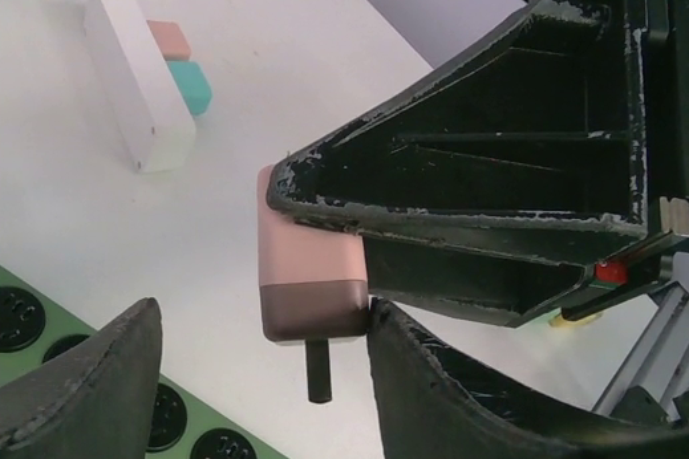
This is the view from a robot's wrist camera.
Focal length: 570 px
Input: Does the green strip fall inside the left half of the frame?
Output: yes
Input: If a person has spotted the black pin, is looking rightward in the picture the right advice for finding the green strip?
Output: no
Input: If a depth map placed the black pin at the distance where the green strip really is, would the mapped distance for the black pin be too low or too high?
Output: too high
